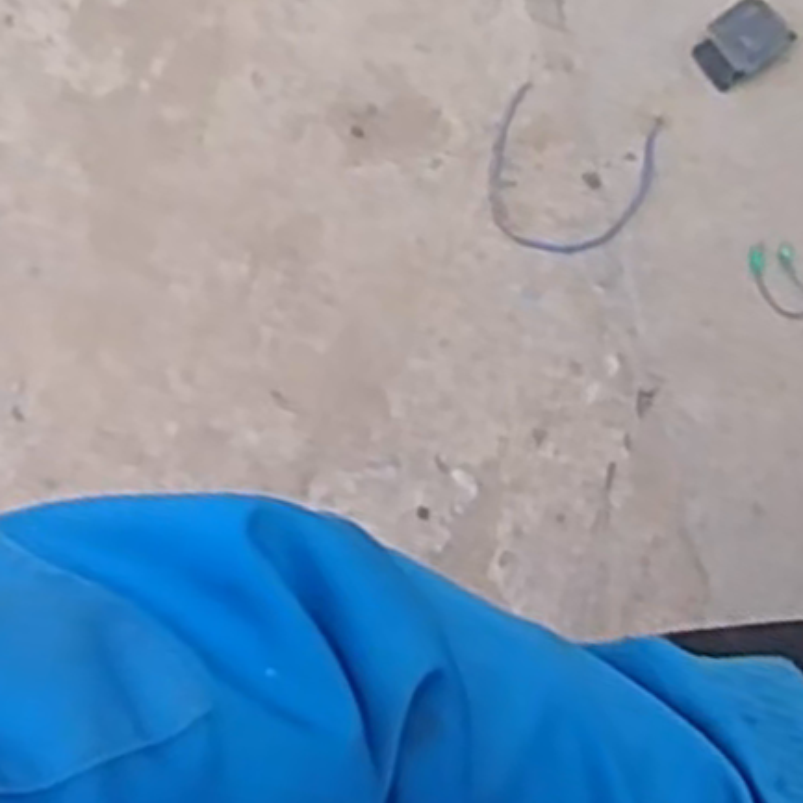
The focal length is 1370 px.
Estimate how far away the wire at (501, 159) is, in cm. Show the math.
Endpoints: (490, 148), (650, 191)
True size ≈ 14.0 cm
Size in pixels = √((650 − 490)² + (191 − 148)²) = 166 px
Distance = focal length × true size / size in pixels = 1370 × 14.0 / 166 = 115.5 cm
